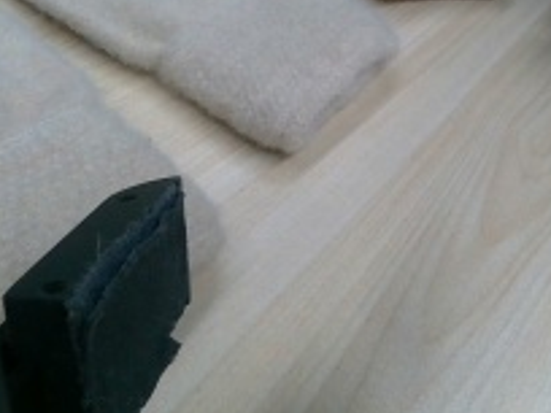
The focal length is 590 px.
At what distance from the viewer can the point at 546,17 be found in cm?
26.7

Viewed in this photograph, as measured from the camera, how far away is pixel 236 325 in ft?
0.495

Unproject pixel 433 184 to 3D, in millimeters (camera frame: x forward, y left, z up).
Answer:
(190, -53, 7)

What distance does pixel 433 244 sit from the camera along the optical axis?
0.576 ft

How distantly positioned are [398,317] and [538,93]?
0.130 m

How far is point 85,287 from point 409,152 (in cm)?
14.6

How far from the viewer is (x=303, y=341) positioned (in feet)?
0.496

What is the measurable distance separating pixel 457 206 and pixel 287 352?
7.7cm

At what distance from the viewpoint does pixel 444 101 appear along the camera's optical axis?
0.707 feet

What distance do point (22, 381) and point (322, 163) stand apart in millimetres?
130

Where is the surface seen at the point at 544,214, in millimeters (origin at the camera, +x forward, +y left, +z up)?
(191, -92, -3)

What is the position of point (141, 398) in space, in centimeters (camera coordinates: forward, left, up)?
(8.4, 1.8, -2.6)

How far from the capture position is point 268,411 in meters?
0.140

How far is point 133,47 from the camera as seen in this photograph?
19.2 centimetres

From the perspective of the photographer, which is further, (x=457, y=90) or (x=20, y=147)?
(x=457, y=90)

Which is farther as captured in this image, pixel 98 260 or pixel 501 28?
pixel 501 28

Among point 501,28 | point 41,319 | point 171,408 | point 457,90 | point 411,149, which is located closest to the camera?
point 41,319

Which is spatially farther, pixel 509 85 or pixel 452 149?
pixel 509 85

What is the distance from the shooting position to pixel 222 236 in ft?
0.532

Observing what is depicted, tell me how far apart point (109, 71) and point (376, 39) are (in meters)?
0.091

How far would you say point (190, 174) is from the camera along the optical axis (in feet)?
0.573

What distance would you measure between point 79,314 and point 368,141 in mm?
142

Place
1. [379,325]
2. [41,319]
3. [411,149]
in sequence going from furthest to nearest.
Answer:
[411,149], [379,325], [41,319]
